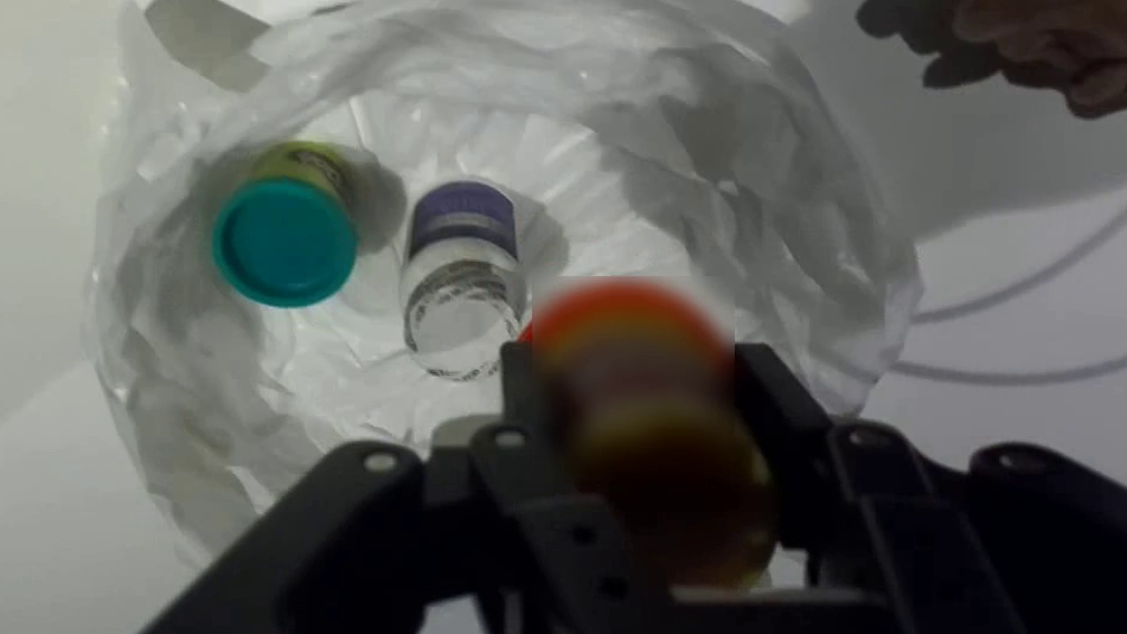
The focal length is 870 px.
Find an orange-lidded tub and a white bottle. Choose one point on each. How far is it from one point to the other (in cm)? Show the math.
Orange-lidded tub: pixel (650, 441), depth ~ 13.3 cm
White bottle: pixel (462, 276), depth ~ 28.8 cm
Gap across the image ~ 4.1 cm
Depth gap = 28.8 - 13.3 = 15.5 cm
Straight-line distance = sqrt(gap across the image**2 + depth gap**2) = sqrt(4.1**2 + 15.5**2) = 16.0 cm
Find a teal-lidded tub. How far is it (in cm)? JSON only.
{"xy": [287, 239], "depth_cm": 30.7}
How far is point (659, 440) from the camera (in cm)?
13.3
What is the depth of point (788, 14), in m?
0.323
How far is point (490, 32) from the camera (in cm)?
27.6
